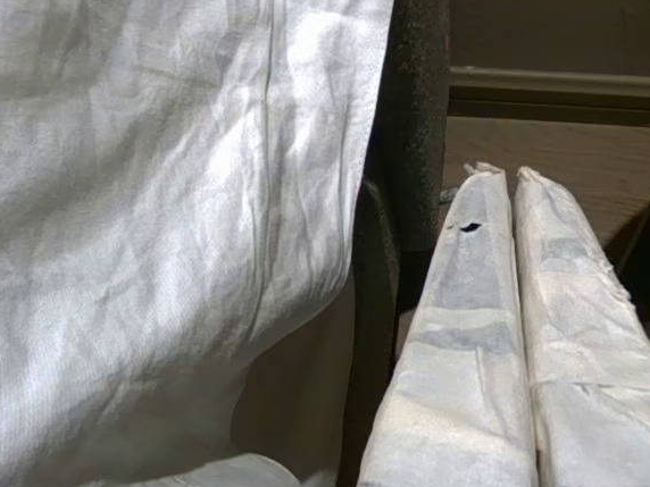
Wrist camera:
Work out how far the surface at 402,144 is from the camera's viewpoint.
50.5 cm
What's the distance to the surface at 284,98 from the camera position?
23.3 cm
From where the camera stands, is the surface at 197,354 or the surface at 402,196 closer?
The surface at 197,354
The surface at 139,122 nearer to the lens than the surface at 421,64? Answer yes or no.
Yes
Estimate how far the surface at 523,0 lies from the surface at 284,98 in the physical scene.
59.0 cm
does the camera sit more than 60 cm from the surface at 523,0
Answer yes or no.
Yes
